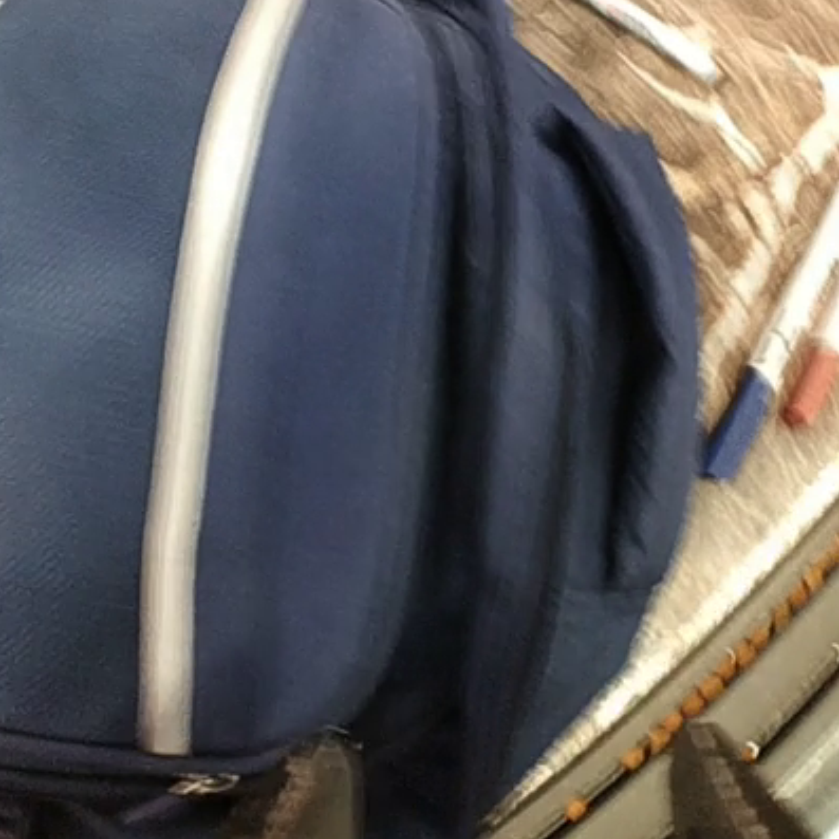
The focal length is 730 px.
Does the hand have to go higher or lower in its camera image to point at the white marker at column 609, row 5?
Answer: up
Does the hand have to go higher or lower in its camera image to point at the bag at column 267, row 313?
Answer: up
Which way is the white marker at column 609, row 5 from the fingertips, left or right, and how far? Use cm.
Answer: right: 4.7 centimetres
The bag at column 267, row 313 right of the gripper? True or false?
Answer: false
